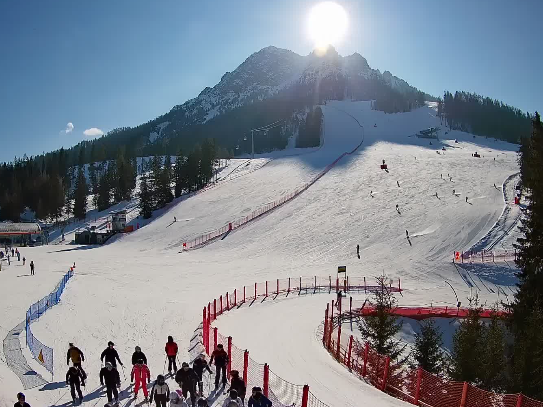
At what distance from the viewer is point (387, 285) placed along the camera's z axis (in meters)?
31.5

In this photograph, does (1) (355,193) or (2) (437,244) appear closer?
(2) (437,244)

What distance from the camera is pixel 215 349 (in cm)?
1164

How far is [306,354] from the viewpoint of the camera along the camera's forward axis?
16144 millimetres

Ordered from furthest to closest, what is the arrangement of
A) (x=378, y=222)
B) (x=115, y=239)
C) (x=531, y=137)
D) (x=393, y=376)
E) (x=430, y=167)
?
(x=430, y=167)
(x=115, y=239)
(x=378, y=222)
(x=531, y=137)
(x=393, y=376)

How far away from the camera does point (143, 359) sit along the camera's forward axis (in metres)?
10.8

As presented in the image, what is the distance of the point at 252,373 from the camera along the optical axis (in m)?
12.9

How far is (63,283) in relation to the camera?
2767 cm

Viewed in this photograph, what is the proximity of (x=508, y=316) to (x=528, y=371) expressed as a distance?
18.2 ft

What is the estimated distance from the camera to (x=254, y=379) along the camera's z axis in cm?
1247

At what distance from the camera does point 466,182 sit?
5926 cm

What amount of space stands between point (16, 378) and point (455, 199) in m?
50.7

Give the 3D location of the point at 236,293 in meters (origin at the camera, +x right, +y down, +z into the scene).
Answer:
(-2.47, 6.37, 27.85)

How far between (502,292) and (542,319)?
1425 centimetres

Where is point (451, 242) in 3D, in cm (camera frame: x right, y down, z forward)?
(1712, 371, 3923)

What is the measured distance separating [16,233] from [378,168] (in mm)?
62864

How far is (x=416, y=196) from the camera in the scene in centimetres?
5412

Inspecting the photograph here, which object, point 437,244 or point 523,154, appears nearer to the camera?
point 437,244

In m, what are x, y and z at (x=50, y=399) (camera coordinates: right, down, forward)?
(-5.86, 5.20, 10.15)

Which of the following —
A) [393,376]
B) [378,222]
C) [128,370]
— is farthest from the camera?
[378,222]

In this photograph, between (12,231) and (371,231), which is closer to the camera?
(371,231)

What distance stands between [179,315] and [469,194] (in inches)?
1753

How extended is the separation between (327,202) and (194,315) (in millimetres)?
36850
